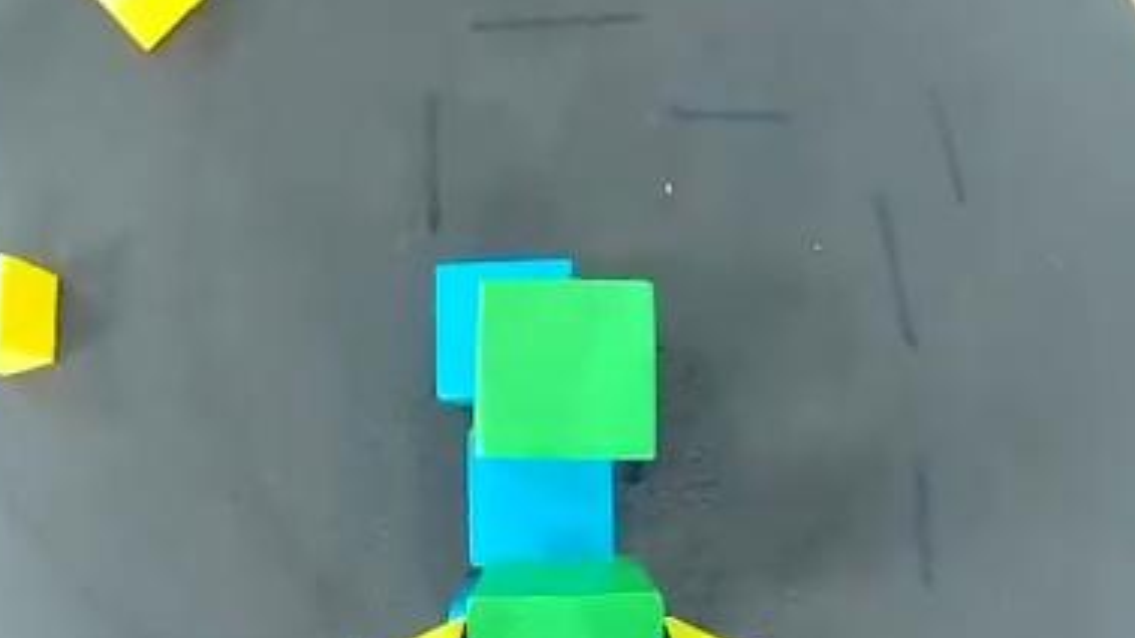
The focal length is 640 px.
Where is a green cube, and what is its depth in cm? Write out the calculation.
Location: (564, 344)
Endpoints: (477, 370), (654, 370)
Size in the image = 654 − 477 = 177 px
Physical size ≈ 2.9 cm
Depth = focal length × physical size / size in the image = 640 × 2.9 / 177 = 10.5 cm
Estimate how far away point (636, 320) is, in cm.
10.4
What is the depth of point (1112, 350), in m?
0.167
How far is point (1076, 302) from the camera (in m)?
0.167
